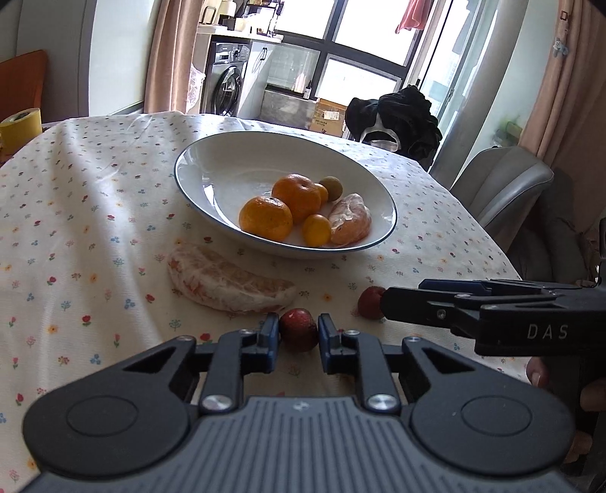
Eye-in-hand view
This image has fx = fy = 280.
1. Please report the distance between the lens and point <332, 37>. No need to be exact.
81 inches.
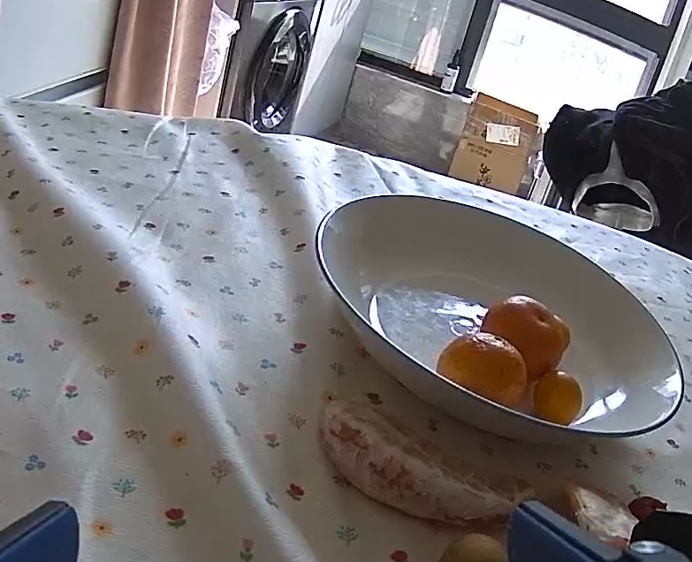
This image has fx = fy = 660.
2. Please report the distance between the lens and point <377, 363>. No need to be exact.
12 inches.
